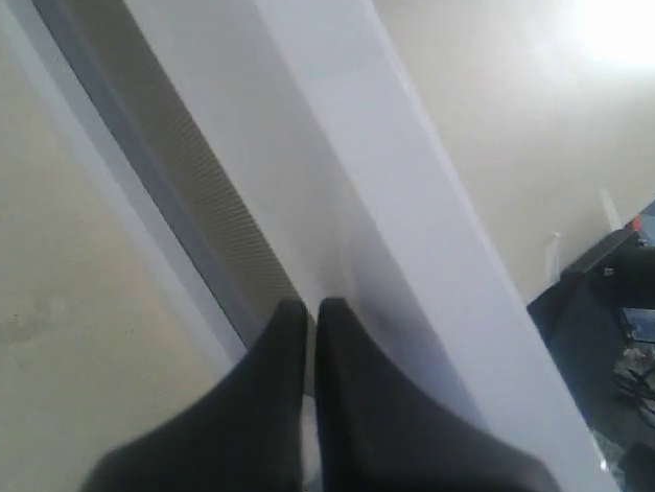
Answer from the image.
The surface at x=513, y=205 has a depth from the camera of 49 centimeters.
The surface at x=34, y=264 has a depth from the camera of 29 centimeters.
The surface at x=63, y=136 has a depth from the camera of 30 centimeters.
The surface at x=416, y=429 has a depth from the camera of 7 centimeters.
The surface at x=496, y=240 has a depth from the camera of 47 centimeters.
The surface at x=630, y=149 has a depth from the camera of 58 centimeters.
